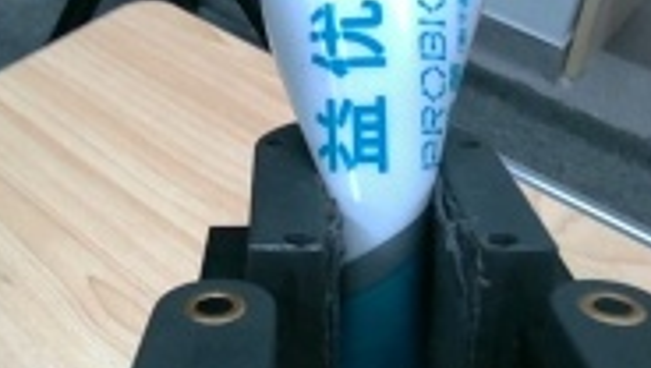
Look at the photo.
What's the depth of point [51, 115] in this frame?
Answer: 42.4 cm
Tell me how far into the scene point [175, 168] sits, measured from the camera.
Answer: 39.8 cm
Give me the depth of point [231, 5].
Answer: 154.0 cm
Give the depth of point [436, 143] relative to the camera.
Answer: 9.0 cm
